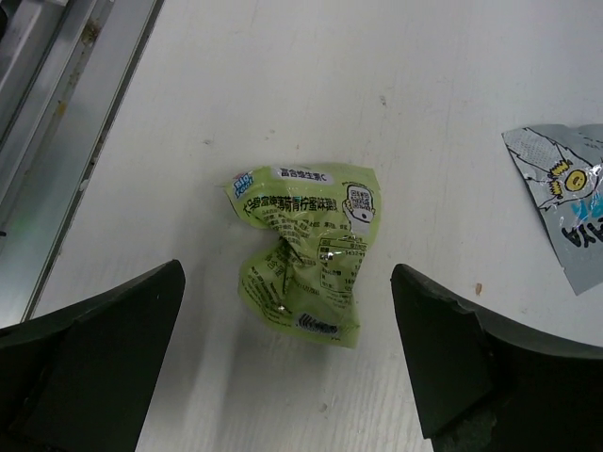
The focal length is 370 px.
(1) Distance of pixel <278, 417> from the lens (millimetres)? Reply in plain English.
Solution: The depth is 165 mm.
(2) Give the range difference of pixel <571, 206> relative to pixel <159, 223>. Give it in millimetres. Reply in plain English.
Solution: About 43 mm.
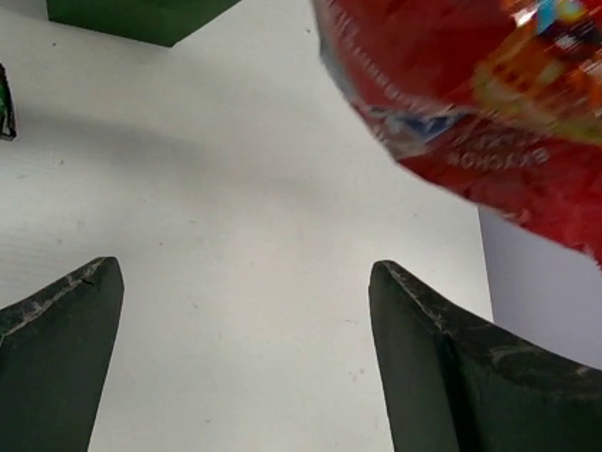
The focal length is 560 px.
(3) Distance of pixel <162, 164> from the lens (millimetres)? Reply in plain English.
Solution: The depth is 441 mm.
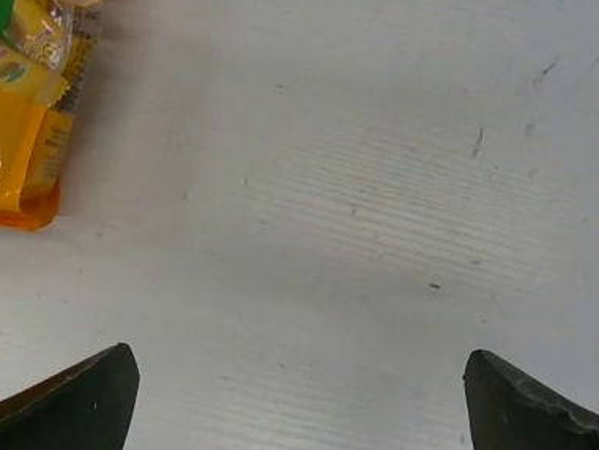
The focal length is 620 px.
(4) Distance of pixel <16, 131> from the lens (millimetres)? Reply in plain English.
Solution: The depth is 254 mm.
